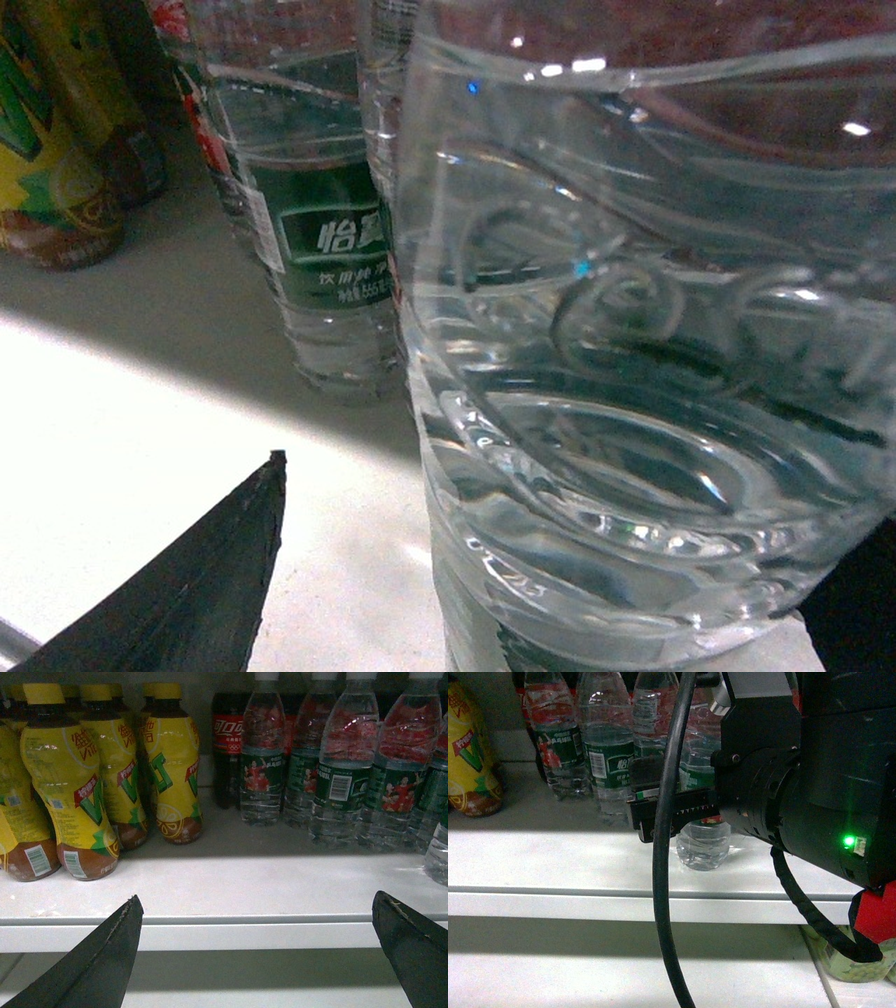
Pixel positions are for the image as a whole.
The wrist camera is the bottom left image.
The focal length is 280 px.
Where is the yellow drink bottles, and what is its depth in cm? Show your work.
Pixel: (70, 797)
Edges: (37, 790), (99, 768)
Size in the image = sqrt((99 - 37)^2 + (790 - 768)^2) = 66 px
Physical size ≈ 6.3 cm
Depth = focal length * physical size / size in the image = 280 * 6.3 / 66 = 26.7 cm
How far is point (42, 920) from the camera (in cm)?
28.0
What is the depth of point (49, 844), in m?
0.323
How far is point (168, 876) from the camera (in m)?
0.341
